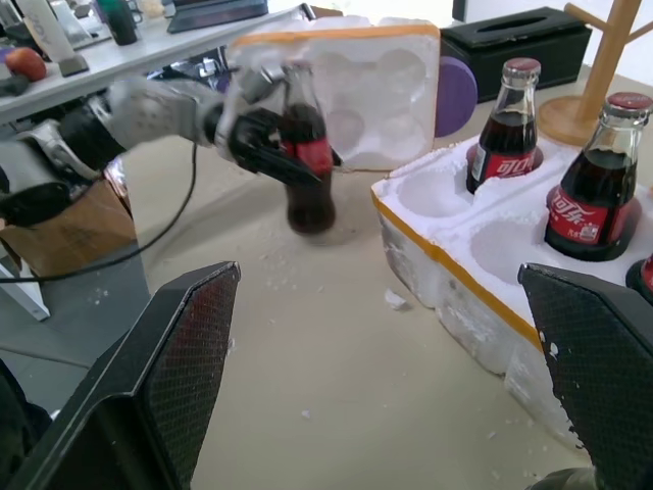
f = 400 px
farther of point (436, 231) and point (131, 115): point (131, 115)
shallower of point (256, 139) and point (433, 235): point (433, 235)
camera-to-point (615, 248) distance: 29.2 cm
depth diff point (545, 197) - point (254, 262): -13.8 cm
